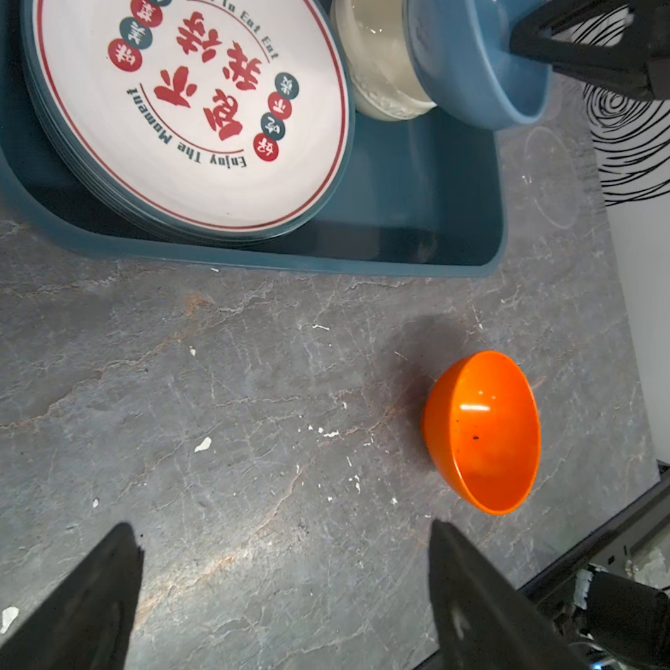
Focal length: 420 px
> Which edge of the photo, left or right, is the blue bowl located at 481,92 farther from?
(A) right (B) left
B
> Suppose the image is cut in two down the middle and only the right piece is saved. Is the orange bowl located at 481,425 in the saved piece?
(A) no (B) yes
B
